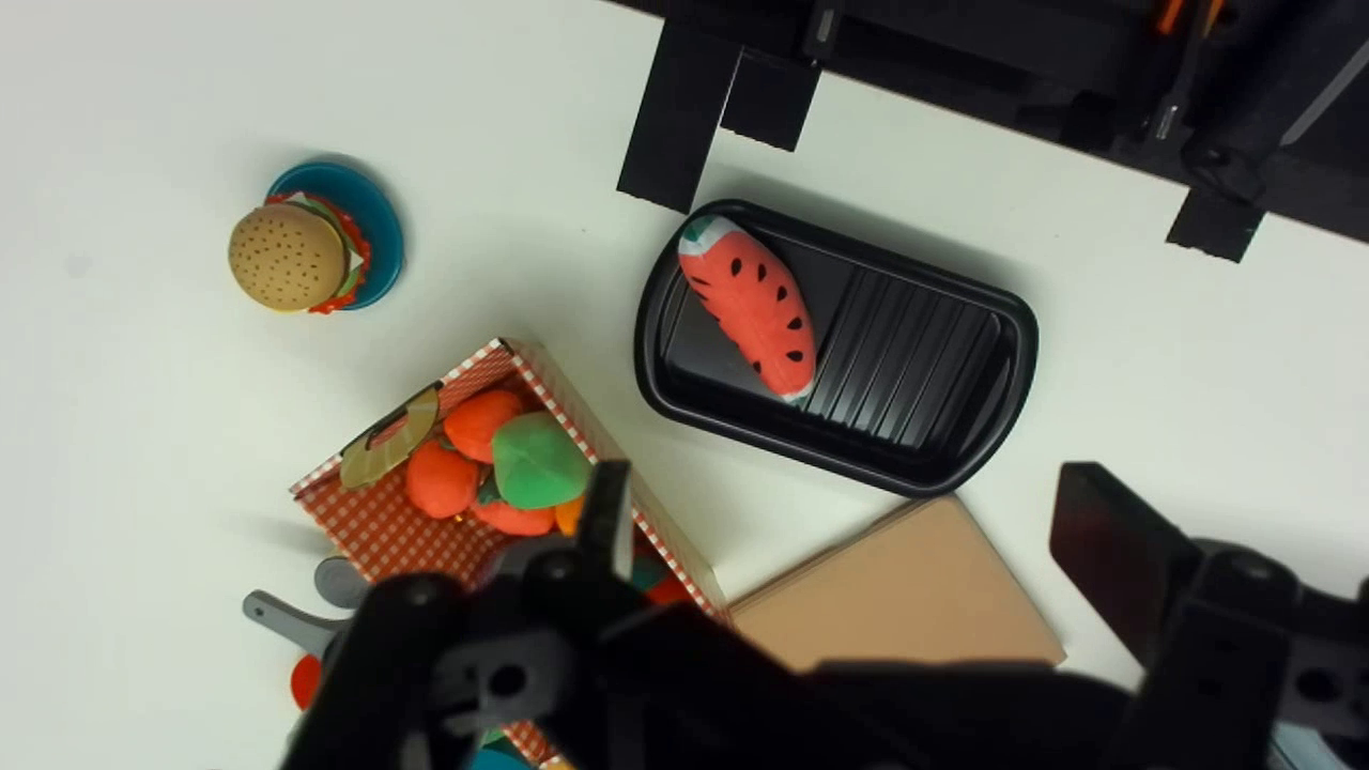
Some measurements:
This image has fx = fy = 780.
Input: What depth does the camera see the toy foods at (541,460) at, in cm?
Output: 48.3 cm from the camera.
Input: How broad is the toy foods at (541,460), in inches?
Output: My estimate is 2.2 in.
